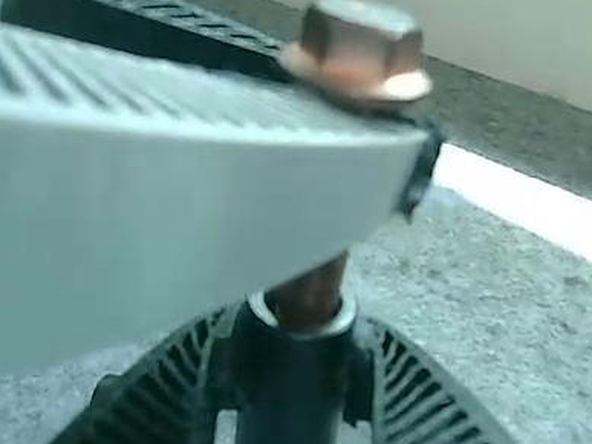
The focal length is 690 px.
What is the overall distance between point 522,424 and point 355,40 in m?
0.199

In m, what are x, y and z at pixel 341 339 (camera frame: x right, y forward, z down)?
(0.007, 0.109, 0.018)

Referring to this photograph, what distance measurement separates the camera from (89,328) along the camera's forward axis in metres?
0.051

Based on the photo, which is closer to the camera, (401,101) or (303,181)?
(303,181)

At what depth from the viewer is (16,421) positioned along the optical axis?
0.782 ft

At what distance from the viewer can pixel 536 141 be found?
40.5 cm

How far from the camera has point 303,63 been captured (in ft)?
0.288

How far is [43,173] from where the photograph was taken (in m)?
0.044

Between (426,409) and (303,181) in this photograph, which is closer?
(303,181)

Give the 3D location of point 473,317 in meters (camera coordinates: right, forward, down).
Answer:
(0.074, 0.285, 0.040)

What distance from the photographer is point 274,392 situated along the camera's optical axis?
0.112m

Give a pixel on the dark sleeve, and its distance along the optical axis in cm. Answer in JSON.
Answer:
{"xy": [286, 421], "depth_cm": 11.5}

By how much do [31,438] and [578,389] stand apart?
0.633 ft

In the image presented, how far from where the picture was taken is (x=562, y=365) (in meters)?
0.266

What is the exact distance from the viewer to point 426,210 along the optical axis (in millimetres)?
343

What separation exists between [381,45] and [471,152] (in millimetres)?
322

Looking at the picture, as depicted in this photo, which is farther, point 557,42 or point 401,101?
point 557,42

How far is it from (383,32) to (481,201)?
0.926 feet
